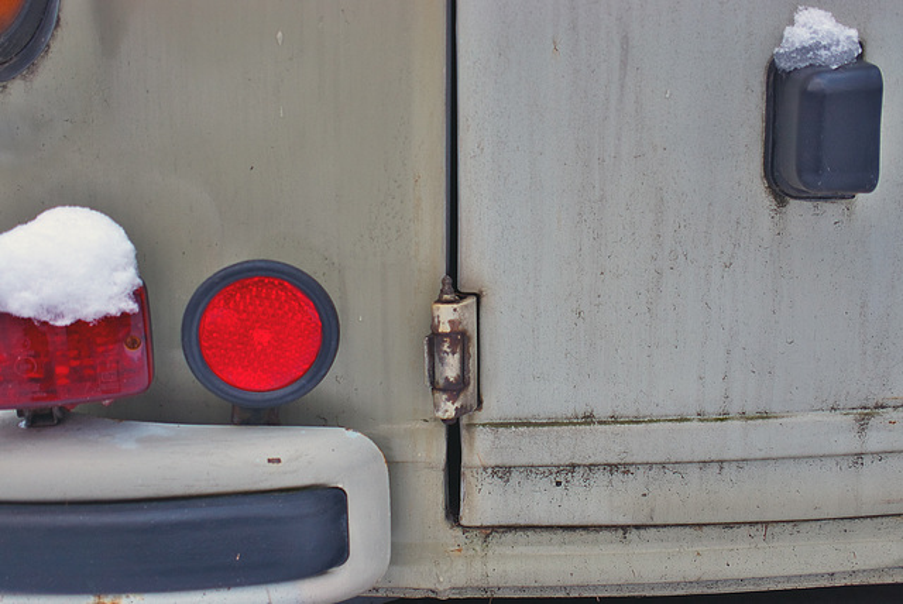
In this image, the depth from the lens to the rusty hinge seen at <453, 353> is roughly 68 cm.
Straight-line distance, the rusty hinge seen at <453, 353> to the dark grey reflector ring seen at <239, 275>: 13 cm.
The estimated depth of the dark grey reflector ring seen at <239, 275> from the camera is 65 cm.
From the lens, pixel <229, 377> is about 65 cm away.
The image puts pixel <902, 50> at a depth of 68 cm.
